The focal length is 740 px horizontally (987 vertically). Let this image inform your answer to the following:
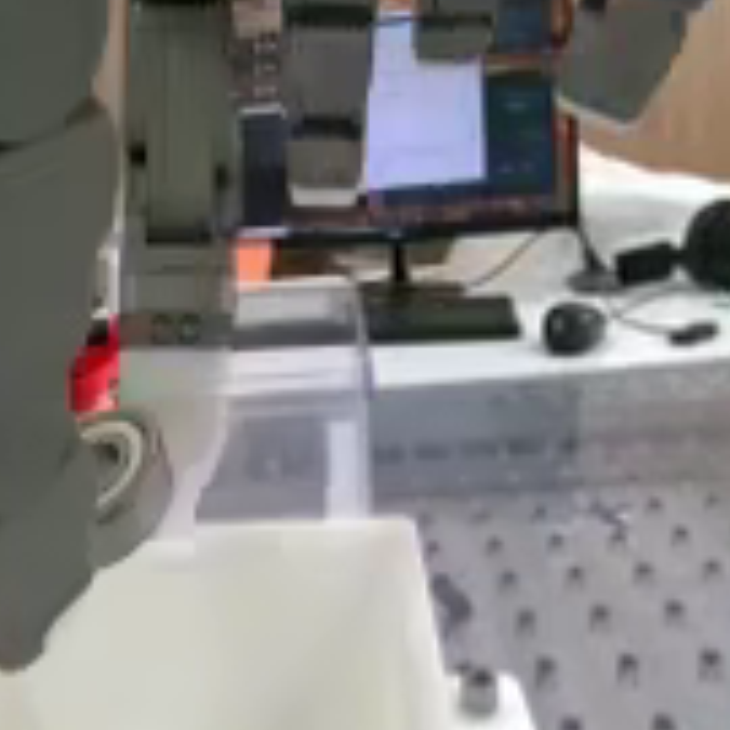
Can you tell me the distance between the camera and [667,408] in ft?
1.447

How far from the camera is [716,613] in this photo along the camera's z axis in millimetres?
257

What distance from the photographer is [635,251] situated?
1150 millimetres

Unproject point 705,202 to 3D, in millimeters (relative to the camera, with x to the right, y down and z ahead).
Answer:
(524, -191, 1192)

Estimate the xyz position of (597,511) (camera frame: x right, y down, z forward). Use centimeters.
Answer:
(9.9, 4.7, 33.2)

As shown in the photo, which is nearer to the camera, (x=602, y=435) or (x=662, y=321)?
(x=602, y=435)

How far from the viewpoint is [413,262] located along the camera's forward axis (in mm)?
1367

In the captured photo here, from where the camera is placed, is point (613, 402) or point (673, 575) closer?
point (673, 575)

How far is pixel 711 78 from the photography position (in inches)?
102.62

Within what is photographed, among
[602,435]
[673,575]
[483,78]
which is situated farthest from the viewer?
[483,78]

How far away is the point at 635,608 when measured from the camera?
0.262m

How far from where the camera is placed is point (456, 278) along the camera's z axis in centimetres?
131.6

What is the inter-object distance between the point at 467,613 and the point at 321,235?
898 millimetres

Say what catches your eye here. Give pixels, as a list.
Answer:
- bearing (137,478)

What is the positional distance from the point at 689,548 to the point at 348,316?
0.213m

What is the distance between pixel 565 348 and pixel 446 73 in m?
0.423

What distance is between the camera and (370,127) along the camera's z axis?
3.668 feet

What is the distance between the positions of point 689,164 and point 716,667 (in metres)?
2.665
